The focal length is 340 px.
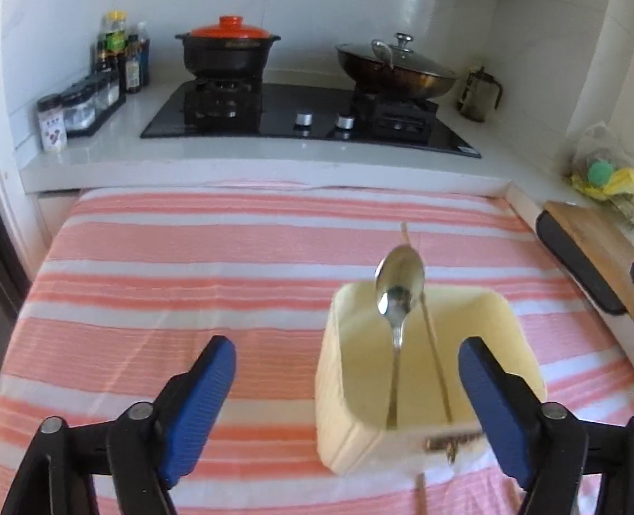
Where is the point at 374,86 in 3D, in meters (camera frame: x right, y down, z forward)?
(0.128, -0.399, 0.722)

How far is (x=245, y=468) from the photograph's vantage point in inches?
9.94

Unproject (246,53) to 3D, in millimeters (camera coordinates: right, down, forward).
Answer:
(-161, -438, 639)

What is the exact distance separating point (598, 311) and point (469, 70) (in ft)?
3.105

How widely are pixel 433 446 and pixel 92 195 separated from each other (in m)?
0.609

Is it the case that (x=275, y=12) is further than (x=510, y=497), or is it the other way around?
(x=275, y=12)

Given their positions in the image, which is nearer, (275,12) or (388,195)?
(388,195)

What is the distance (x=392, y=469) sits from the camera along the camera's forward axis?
0.247 meters

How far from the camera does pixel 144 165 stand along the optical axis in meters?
0.513

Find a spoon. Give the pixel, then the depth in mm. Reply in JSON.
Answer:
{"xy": [399, 288], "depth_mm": 246}

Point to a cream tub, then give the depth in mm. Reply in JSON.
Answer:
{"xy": [348, 438], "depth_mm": 197}

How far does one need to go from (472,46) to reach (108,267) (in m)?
1.237

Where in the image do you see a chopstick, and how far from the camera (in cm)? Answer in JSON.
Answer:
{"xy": [435, 354], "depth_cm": 30.2}

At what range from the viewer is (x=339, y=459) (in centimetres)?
23.1

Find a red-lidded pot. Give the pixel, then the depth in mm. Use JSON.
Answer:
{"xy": [228, 43], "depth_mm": 599}

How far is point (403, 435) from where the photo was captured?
184mm

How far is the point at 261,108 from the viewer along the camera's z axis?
2.406ft

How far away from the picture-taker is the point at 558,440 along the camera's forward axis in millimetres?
57

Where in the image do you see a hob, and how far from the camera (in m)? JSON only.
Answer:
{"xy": [309, 118], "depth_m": 0.652}

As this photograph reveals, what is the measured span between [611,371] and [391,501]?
396mm

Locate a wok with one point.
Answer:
(395, 69)

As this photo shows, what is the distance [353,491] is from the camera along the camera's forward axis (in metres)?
0.247

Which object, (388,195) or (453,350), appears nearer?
(453,350)
